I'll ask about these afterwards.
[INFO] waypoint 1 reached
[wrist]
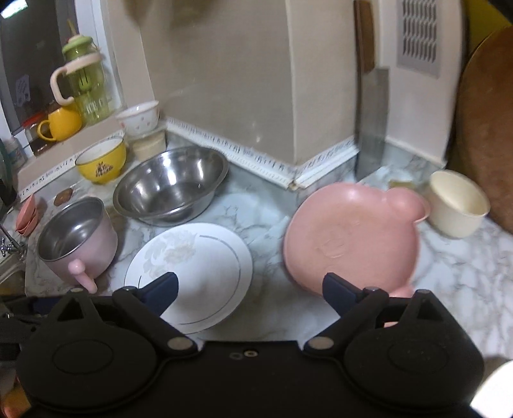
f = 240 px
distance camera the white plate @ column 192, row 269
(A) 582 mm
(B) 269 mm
(B) 269 mm

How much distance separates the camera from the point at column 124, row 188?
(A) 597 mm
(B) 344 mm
(B) 344 mm

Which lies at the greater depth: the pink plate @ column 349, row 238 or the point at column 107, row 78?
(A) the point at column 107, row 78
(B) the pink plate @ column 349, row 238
(A) the point at column 107, row 78

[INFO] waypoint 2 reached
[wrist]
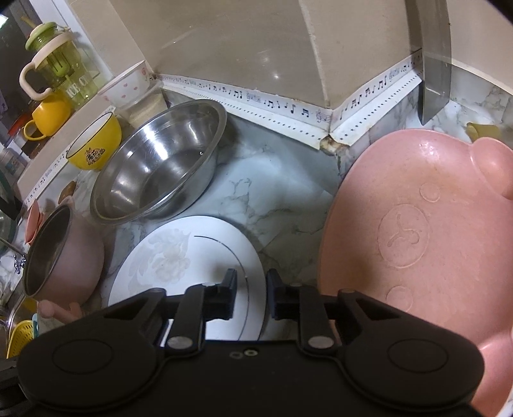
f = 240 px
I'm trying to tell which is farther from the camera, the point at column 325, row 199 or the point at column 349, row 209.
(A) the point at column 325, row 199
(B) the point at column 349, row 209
(A) the point at column 325, row 199

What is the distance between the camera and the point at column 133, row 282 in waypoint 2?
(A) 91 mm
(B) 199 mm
(B) 199 mm

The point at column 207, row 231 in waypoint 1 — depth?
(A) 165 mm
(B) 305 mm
(B) 305 mm

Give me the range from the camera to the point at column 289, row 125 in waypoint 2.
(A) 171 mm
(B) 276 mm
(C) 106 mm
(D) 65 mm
(A) 171 mm

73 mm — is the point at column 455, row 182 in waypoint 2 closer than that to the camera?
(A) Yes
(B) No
(B) No

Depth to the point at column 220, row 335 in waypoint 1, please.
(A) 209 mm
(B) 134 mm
(A) 209 mm

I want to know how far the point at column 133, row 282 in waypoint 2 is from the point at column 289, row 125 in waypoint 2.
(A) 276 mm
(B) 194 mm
(B) 194 mm

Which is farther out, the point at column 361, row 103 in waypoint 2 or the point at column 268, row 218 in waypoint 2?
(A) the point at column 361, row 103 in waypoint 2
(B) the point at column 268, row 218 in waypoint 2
(B) the point at column 268, row 218 in waypoint 2

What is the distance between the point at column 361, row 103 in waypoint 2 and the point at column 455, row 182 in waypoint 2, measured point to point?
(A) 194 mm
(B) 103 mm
(B) 103 mm

